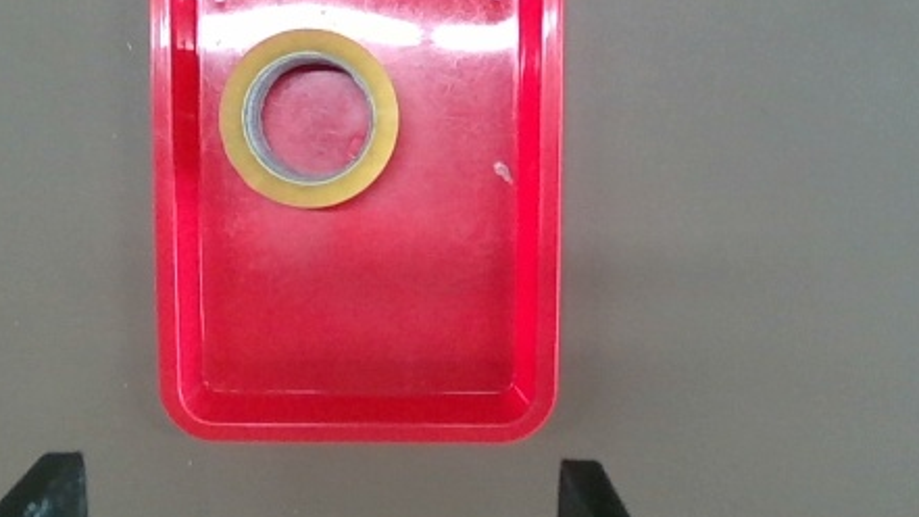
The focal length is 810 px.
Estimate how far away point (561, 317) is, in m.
0.557
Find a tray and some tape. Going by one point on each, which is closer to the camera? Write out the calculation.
Tray: pixel (359, 309), depth ~ 55.9 cm
Tape: pixel (236, 124), depth ~ 50.2 cm
Depths: 50.2 < 55.9
Closer: tape
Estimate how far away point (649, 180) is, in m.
0.548
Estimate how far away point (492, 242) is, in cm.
55.2
